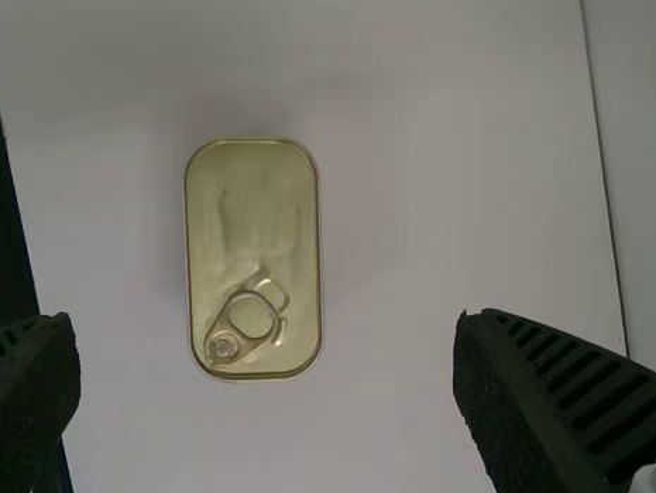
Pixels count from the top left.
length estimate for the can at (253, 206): 9.9 cm
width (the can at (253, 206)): 5.5 cm
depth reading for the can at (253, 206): 22.8 cm
